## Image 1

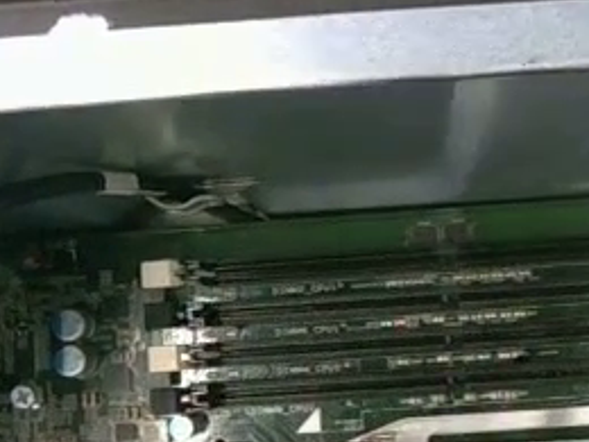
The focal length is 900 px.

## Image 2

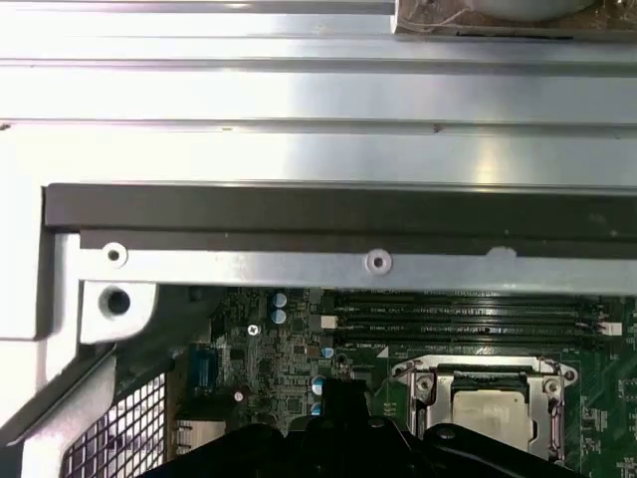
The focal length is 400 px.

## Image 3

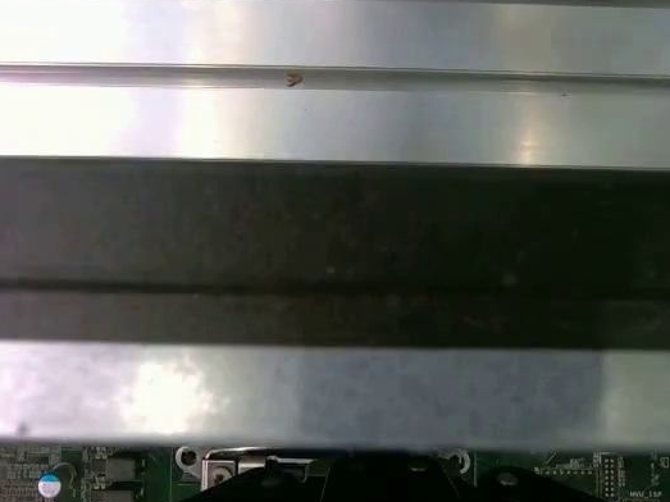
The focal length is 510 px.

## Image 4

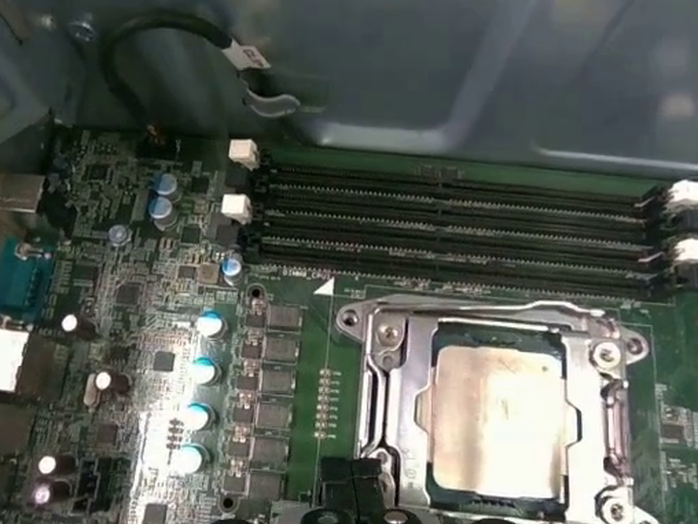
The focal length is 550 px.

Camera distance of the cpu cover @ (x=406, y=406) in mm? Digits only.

168

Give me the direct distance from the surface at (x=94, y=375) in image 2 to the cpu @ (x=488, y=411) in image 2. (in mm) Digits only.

196

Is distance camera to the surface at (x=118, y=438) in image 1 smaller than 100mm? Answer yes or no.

no

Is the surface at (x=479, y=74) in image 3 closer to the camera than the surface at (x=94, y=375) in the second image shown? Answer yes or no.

no

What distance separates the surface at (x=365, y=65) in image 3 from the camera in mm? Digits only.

216

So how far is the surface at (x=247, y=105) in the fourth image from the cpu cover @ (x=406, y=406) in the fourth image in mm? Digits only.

110

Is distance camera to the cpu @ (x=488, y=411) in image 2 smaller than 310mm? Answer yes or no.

yes

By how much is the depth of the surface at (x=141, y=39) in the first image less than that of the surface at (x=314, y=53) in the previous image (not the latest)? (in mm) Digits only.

130

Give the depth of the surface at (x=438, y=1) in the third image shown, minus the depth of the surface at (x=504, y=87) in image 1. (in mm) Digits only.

83

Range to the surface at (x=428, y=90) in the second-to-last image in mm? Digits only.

218

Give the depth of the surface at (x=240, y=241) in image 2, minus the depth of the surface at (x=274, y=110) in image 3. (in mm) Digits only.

-144

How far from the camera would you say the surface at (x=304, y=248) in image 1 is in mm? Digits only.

231

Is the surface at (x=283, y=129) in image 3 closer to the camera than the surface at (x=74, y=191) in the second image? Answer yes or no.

no

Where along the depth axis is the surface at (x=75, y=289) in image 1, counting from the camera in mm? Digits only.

239

